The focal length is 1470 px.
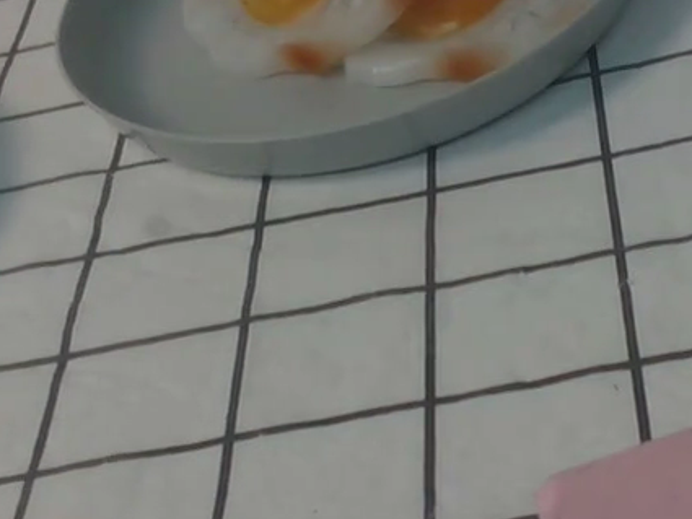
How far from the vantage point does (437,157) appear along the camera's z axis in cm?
41.2

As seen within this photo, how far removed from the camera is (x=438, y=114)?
401 mm

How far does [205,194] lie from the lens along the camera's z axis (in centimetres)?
43.1

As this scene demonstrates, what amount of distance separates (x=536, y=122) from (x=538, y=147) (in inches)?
0.47

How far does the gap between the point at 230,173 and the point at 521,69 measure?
8.9 centimetres

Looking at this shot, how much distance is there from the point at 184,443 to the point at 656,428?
0.11m

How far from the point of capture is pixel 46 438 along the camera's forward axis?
0.37 m

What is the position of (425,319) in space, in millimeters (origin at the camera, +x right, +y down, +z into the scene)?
(19, 15, 362)

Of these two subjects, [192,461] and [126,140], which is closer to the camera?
[192,461]

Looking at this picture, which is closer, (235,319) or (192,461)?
(192,461)

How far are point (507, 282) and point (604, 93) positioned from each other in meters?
0.08

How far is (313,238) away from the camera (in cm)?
40.0

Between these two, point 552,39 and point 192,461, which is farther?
point 552,39

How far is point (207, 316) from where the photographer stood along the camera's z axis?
388 millimetres

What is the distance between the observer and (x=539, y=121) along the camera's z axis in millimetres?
409

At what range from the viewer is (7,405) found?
38.4cm

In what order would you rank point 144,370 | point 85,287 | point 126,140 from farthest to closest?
1. point 126,140
2. point 85,287
3. point 144,370

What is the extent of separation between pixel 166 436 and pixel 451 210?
9.5 cm

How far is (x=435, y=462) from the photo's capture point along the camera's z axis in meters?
0.33

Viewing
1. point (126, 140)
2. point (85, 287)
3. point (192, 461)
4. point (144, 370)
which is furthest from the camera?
point (126, 140)

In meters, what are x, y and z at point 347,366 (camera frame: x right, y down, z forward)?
(0.000, 0.026, 0.357)

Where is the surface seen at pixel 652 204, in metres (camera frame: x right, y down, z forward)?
(0.077, -0.014, 0.368)

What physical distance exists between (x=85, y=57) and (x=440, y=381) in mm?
190
